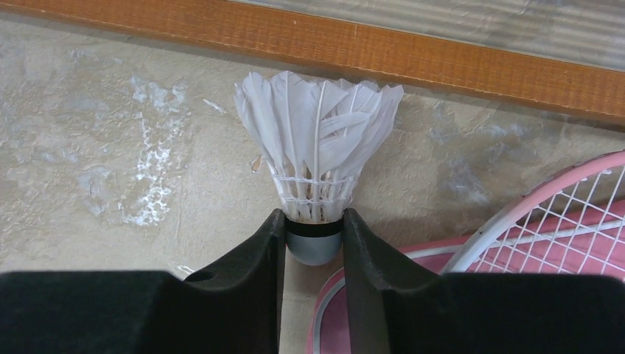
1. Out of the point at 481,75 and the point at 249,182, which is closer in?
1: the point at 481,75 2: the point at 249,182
1
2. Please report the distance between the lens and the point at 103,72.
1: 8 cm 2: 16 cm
2
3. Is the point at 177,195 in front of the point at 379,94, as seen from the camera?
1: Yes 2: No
2
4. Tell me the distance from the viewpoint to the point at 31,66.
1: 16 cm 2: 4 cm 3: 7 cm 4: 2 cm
1
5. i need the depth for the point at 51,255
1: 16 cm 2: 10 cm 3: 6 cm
1
